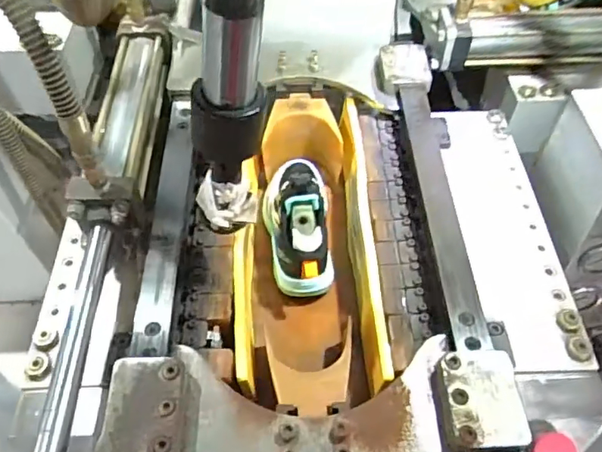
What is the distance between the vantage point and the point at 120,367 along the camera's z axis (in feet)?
1.507

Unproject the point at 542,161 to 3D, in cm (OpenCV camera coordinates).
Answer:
(30.8, -8.1, 67.0)

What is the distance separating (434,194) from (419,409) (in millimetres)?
234

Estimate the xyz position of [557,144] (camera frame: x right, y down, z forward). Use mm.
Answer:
(310, -98, 636)

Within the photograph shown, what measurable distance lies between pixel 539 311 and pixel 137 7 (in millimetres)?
612

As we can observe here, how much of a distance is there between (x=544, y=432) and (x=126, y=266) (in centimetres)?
44.4

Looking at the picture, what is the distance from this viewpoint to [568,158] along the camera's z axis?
614 millimetres

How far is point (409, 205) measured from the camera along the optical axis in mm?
621

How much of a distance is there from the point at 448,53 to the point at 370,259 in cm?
32.1

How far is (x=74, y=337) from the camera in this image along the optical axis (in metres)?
0.465

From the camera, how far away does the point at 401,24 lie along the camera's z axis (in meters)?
1.000

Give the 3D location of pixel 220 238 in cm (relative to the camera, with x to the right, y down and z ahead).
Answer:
(-9.1, 1.4, 59.4)

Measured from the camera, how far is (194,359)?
18.96 inches

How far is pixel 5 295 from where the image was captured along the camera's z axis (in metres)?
0.844

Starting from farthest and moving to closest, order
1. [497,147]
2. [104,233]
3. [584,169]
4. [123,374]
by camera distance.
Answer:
[497,147], [584,169], [104,233], [123,374]

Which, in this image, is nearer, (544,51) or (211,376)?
(211,376)

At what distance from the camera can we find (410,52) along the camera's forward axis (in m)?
0.727

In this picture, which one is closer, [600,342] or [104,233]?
[104,233]

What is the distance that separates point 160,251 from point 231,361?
0.431 feet

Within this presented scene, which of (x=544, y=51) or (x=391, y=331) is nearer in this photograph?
(x=391, y=331)

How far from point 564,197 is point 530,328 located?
17.4 cm

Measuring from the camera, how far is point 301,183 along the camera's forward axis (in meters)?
0.608

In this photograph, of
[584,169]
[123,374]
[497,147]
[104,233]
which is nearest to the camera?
[123,374]
